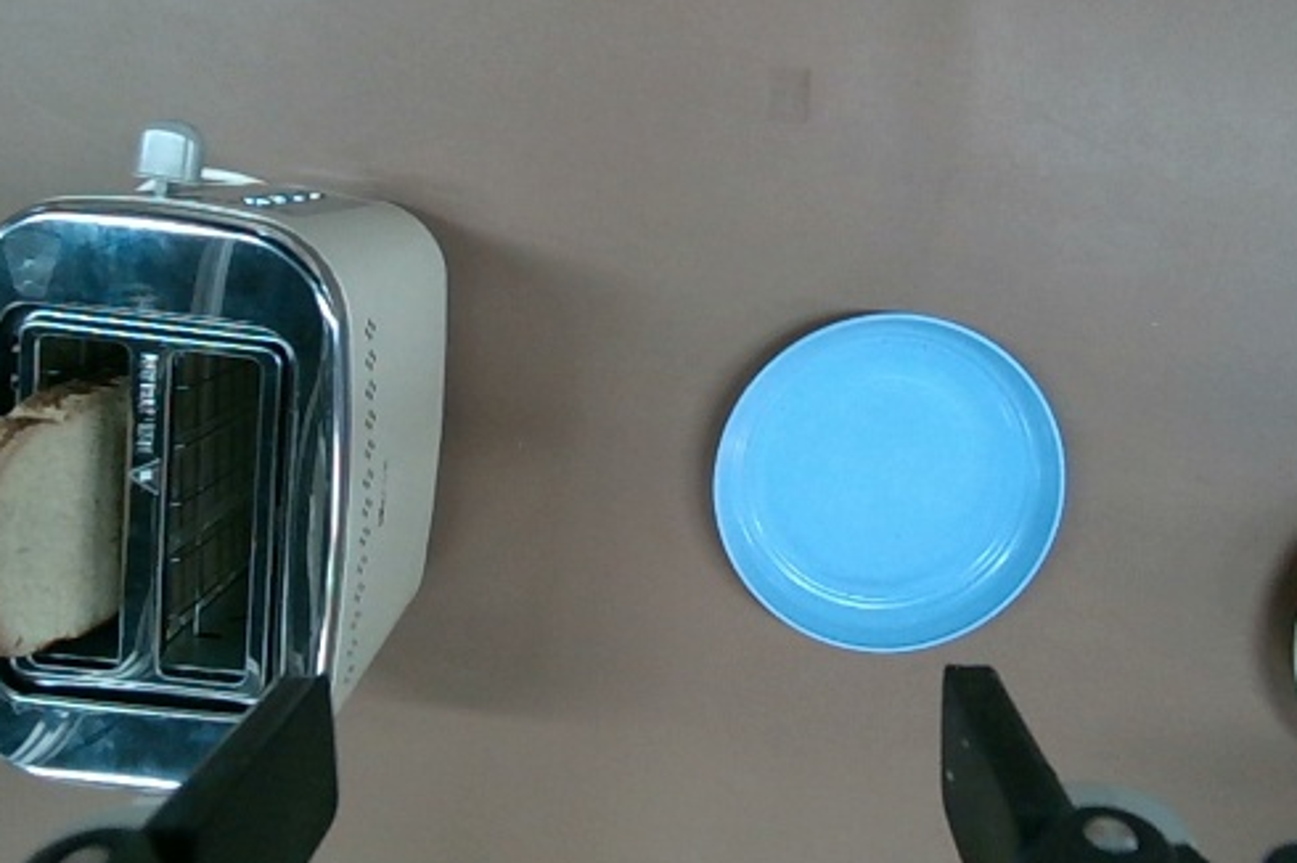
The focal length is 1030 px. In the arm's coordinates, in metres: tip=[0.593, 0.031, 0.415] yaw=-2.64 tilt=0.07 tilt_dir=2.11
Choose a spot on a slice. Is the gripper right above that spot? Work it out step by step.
Slice: at (27, 520)
Going straight down, the gripper lands at: (690, 289)
Error right in the image ≈ -0.247 m
Error up in the image ≈ -0.051 m
Image right, in the arm's axes = (cos(yaw), sin(yaw)) = (cos(-2.64), sin(-2.64)) = (-0.877, -0.481)
Image up, in the arm's axes = (-sin(yaw), cos(yaw)) = (0.481, -0.877)
Move = error right · image right + error up · image up = -0.247 · (-0.877, -0.481) + (-0.051) · (0.481, -0.877) = (0.192, 0.164) m
Goal = tip + move = (0.593, 0.031) + (0.192, 0.164) = (0.785, 0.195) m
Distance to move = √(0.192² + 0.164²) = 0.253 m
Lined up (within 0.02 m)? 0.253 ≥ 0.02, so no
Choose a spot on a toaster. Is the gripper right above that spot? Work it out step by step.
Toaster: at (263, 316)
Going straight down, the gripper lands at: (690, 289)
Error right in the image ≈ -0.163 m
Error up in the image ≈ 0.021 m, after correcting for the viewing angle (in raw pixels, the point is below the landing spot)
Image right, in the arm's axes = (cos(yaw), sin(yaw)) = (cos(-2.64), sin(-2.64)) = (-0.877, -0.481)
Image up, in the arm's axes = (-sin(yaw), cos(yaw)) = (0.481, -0.877)
Move = error right · image right + error up · image up = -0.163 · (-0.877, -0.481) + 0.021 · (0.481, -0.877) = (0.153, 0.060) m
Goal = tip + move = (0.593, 0.031) + (0.153, 0.060) = (0.746, 0.091) m
Distance to move = √(0.153² + 0.060²) = 0.164 m
Lined up (within 0.02 m)? 0.164 ≥ 0.02, so no
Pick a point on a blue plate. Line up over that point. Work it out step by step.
Blue plate: at (893, 461)
Going straight down, the gripper lands at: (690, 289)
Error right in the image ≈ 0.115 m
Error up in the image ≈ -0.102 m
Image right, in the arm's axes = (cos(yaw), sin(yaw)) = (cos(-2.64), sin(-2.64)) = (-0.877, -0.481)
Image up, in the arm's axes = (-sin(yaw), cos(yaw)) = (0.481, -0.877)
Move = error right · image right + error up · image up = 0.115 · (-0.877, -0.481) + (-0.102) · (0.481, -0.877) = (-0.150, 0.034) m
Goal = tip + move = (0.593, 0.031) + (-0.150, 0.034) = (0.443, 0.065) m
Distance to move = √((-0.150)² + 0.034²) = 0.154 m
Lined up before the move (within 0.02 m)? 0.154 ≥ 0.02, so no
